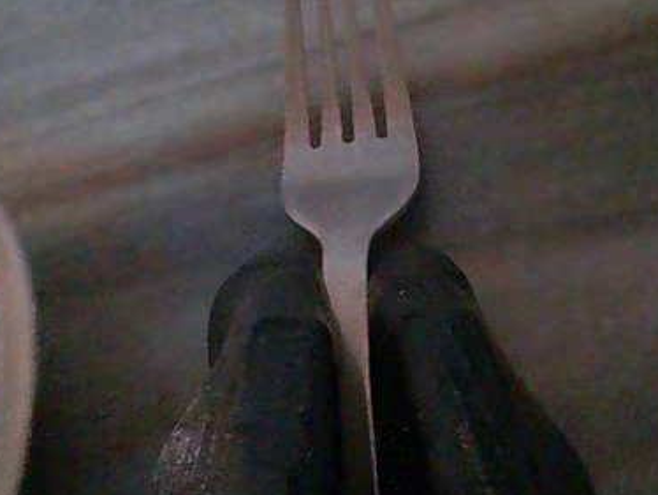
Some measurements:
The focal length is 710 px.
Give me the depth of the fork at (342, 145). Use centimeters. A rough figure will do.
I'd say 12cm.
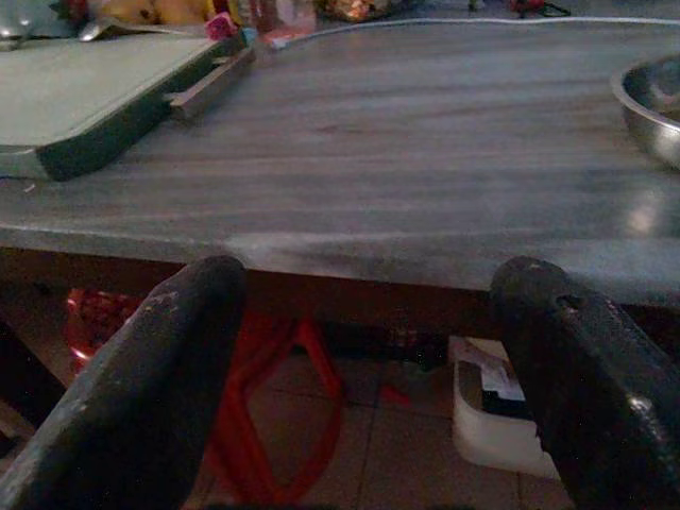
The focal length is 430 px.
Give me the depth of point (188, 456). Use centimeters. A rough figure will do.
I'd say 7cm.
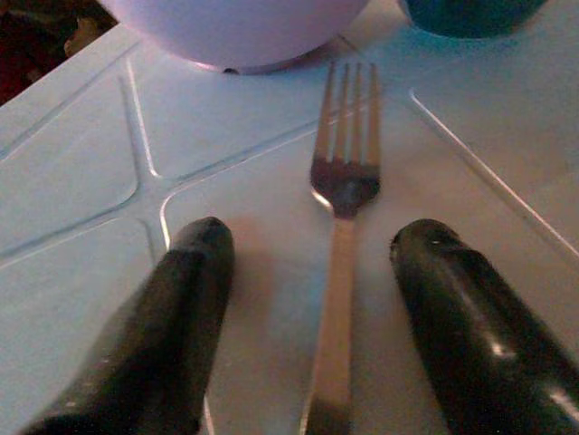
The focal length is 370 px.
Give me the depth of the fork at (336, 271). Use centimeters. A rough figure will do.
I'd say 10cm.
